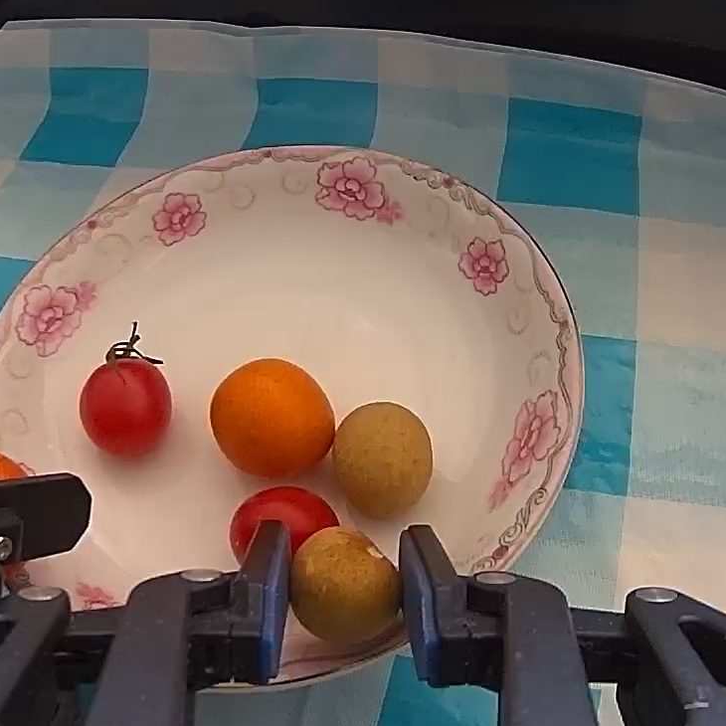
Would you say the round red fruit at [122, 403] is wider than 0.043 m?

No

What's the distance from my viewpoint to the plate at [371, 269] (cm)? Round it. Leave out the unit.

25

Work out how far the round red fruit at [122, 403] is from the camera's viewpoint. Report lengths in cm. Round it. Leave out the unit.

21

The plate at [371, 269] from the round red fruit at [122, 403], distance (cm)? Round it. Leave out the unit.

9

